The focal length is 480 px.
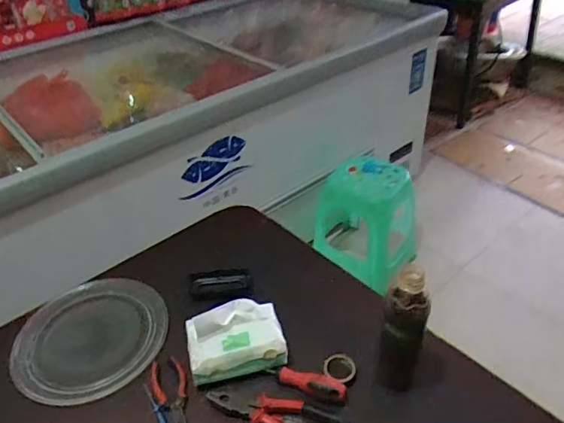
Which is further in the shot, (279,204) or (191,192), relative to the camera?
(279,204)

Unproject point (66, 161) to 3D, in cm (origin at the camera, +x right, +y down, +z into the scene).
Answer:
(-56.5, -13.1, 124.6)

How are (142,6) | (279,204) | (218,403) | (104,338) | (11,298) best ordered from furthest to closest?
1. (142,6)
2. (279,204)
3. (11,298)
4. (104,338)
5. (218,403)

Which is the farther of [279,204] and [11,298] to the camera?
[279,204]

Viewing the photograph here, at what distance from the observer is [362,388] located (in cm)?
70.3

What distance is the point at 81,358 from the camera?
753 millimetres

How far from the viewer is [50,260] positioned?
137.2 centimetres

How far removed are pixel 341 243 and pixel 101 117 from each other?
108.4 centimetres

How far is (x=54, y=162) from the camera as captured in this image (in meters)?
1.240

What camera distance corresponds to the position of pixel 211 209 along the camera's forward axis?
1.546 m

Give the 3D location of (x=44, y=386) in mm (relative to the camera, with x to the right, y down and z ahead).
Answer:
(-360, 265, 721)

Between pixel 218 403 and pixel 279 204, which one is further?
pixel 279 204

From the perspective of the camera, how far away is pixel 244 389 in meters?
0.682

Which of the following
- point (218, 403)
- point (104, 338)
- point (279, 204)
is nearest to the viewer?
point (218, 403)

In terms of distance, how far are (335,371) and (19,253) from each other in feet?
3.328

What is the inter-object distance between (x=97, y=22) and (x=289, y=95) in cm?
111.5

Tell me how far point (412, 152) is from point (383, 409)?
1710 mm

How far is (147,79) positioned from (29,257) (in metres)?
0.848

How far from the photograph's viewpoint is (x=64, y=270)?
1.401 metres

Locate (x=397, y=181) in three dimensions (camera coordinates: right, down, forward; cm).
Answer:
(41.5, -10.7, 170.9)

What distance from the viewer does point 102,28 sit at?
2244 mm

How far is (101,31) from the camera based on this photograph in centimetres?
224.3

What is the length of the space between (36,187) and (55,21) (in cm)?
106.7
